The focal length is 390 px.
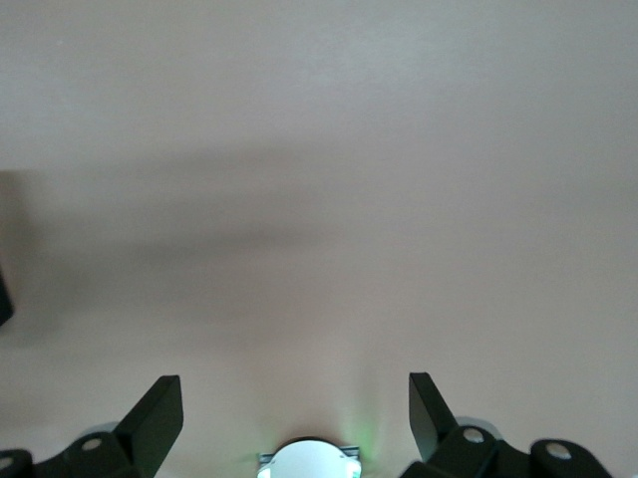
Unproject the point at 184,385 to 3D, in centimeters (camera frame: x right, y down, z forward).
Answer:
(-23.3, 24.8, 65.3)

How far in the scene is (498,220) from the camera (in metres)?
0.560

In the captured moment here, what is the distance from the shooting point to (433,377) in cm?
65.6

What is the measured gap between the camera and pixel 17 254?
0.567m

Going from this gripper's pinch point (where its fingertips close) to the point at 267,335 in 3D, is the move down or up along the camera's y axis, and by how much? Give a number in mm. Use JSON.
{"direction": "down", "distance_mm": 93}

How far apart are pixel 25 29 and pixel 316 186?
404 mm

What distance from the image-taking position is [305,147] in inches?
20.49

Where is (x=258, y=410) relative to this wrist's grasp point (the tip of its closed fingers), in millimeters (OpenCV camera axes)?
(-100, 240, 511)

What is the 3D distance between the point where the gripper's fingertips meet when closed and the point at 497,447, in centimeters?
8.6

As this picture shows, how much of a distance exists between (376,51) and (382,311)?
0.373m

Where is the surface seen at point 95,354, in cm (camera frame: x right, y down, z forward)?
(-37.3, 18.7, 63.0)

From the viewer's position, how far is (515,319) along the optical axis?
2.028 feet

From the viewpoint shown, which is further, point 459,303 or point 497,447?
point 459,303

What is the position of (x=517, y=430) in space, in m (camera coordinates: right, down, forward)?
(0.360, 0.349, 0.700)

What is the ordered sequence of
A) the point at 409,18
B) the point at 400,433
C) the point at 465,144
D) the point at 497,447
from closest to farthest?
the point at 497,447 → the point at 409,18 → the point at 465,144 → the point at 400,433

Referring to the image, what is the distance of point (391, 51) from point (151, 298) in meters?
0.494

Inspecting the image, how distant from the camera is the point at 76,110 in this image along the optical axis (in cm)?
49.9

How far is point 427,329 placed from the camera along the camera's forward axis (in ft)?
2.041

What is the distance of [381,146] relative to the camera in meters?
0.521

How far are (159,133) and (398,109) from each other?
0.319 m

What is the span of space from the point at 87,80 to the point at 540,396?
33.75 inches

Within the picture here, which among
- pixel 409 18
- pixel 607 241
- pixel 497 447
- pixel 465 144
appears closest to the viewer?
pixel 497 447

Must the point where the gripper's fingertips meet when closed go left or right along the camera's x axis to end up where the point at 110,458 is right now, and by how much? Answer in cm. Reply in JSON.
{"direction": "left", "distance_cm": 4.3}

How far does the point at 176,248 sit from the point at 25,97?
0.270m

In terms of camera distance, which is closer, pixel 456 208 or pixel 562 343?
pixel 456 208

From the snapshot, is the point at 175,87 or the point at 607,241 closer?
the point at 175,87

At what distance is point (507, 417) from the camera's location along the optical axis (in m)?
0.689
